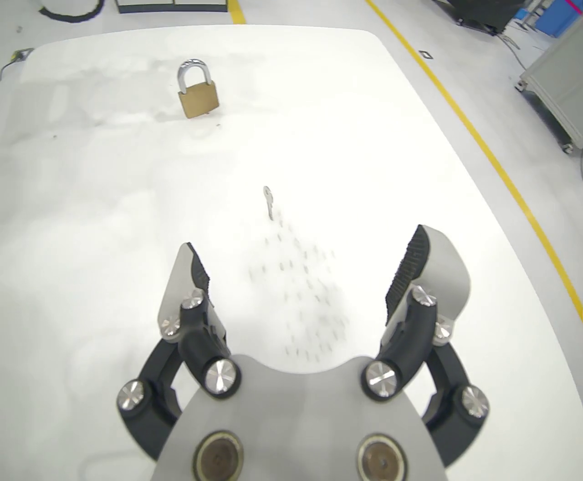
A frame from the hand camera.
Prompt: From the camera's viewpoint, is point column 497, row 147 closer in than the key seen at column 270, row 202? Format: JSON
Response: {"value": false}

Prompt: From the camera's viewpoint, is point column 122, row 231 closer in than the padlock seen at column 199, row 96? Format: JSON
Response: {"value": true}

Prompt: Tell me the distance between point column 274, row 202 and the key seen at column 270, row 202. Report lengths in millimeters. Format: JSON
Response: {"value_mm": 7}

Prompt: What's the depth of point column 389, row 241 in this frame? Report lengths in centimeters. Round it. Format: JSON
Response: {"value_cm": 25}

